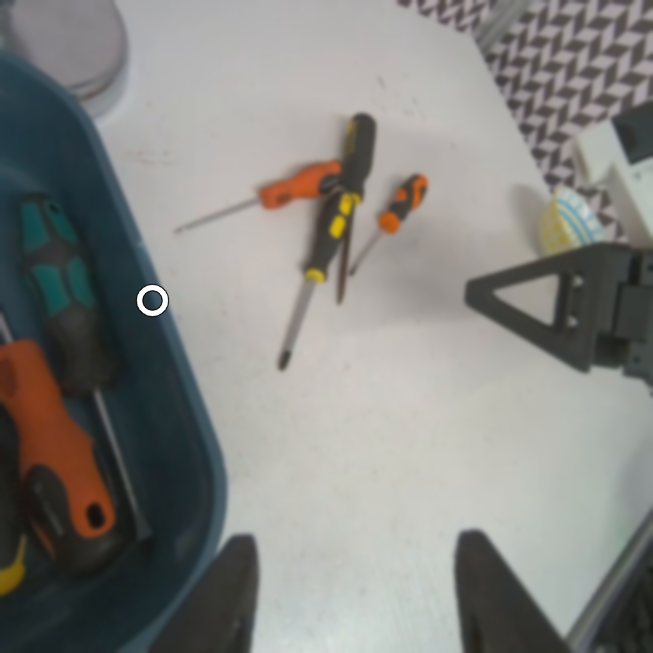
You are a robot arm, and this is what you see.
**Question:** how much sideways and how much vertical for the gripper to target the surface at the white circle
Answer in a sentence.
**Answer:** It needs 80 mm left and 2 mm up.

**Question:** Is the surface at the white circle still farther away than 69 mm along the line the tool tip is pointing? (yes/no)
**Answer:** Yes.

